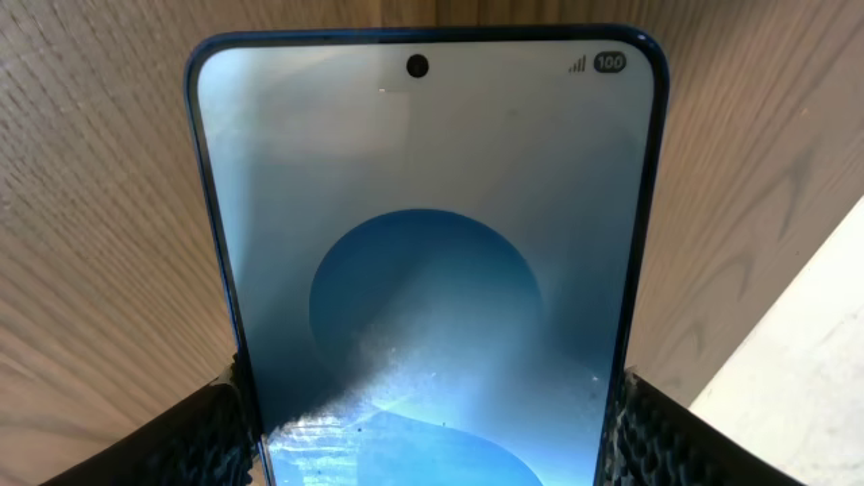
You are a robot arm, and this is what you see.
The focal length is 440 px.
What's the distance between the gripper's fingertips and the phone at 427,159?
5.2cm

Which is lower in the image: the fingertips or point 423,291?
the fingertips

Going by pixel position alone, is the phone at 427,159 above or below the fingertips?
above

